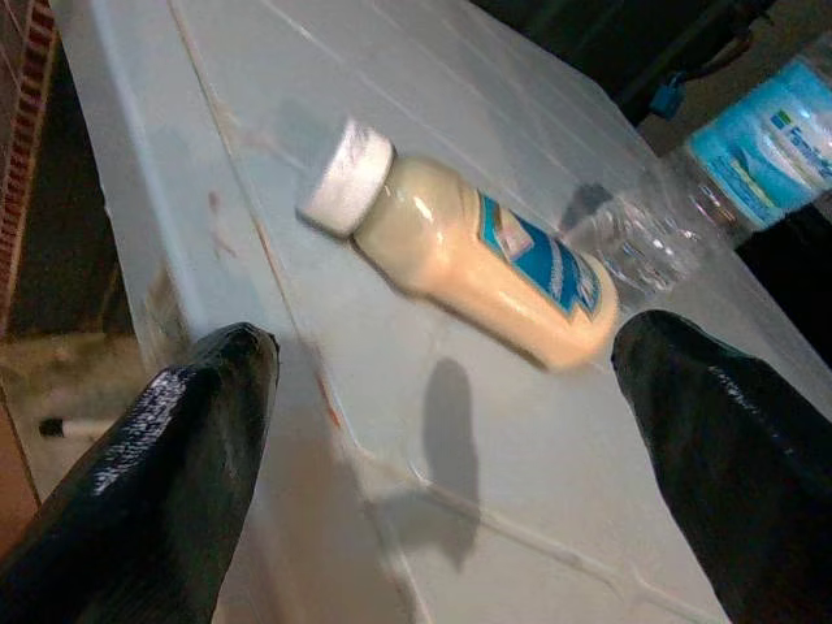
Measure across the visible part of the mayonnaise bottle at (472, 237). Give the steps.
Physical size: about 4.5 cm
Edges: (438, 302), (493, 200)
Size in the image = sqrt((493 - 438)^2 + (302 - 200)^2) = 116 px
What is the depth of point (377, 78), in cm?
32.6
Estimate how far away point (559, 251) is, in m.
0.219
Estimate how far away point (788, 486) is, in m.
0.061
